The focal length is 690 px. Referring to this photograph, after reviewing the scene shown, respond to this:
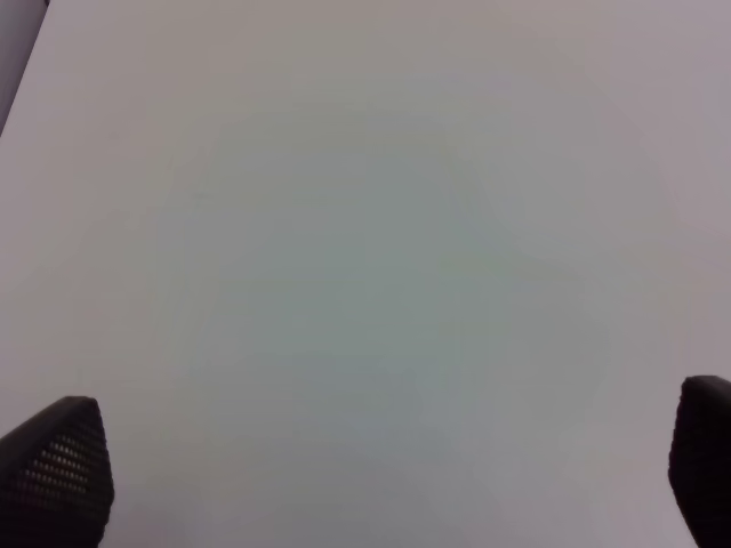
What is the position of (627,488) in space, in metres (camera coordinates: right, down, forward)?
(0.131, 0.108, 0.356)

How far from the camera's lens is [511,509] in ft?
1.154

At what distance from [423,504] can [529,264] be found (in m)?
0.159

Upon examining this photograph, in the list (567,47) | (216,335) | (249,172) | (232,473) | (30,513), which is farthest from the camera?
(567,47)

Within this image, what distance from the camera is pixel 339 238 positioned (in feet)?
1.449

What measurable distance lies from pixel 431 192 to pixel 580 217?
0.096 meters

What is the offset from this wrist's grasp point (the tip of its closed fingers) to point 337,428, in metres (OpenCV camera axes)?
(-0.021, 0.055, 0.256)

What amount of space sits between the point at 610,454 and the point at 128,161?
35.6 centimetres

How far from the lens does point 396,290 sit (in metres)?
0.421

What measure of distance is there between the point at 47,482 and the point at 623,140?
0.451 metres

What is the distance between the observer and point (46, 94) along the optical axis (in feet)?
1.693

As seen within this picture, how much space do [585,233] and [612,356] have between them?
0.278 ft

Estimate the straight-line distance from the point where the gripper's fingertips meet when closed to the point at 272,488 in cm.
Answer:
26.0

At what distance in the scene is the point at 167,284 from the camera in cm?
42.7

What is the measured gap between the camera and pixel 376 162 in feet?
1.553

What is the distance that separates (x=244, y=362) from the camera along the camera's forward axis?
1.307 ft

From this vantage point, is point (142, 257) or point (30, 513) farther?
point (142, 257)

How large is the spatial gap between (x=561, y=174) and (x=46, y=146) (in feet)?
1.159

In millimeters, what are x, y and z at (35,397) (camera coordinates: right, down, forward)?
(-185, 68, 391)

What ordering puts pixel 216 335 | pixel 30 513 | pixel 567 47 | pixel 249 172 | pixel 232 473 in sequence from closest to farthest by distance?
pixel 30 513 < pixel 232 473 < pixel 216 335 < pixel 249 172 < pixel 567 47

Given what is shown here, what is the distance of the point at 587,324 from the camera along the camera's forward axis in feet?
1.327

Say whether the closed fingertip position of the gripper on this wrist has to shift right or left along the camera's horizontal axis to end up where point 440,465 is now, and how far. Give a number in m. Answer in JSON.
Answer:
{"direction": "right", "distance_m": 0.033}

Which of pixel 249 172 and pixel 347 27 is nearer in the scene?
pixel 249 172

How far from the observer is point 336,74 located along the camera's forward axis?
0.518 m

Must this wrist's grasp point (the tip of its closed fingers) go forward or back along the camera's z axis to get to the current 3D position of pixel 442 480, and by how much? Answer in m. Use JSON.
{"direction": "forward", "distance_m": 0.240}

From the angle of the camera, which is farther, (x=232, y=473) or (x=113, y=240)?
(x=113, y=240)

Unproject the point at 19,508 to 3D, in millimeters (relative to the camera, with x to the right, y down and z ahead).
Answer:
(-47, 31, 94)
